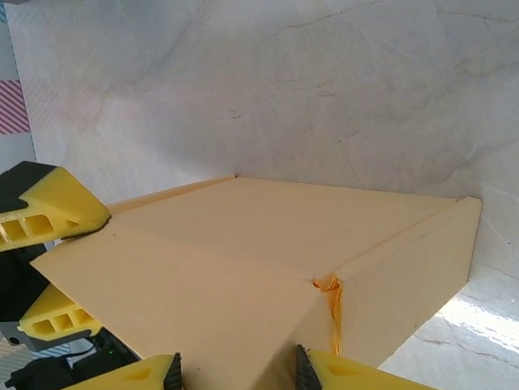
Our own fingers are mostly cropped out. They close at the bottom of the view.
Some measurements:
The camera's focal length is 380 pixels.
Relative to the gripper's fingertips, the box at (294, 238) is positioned two centimetres to the right, one centimetre up and five centimetres forward.
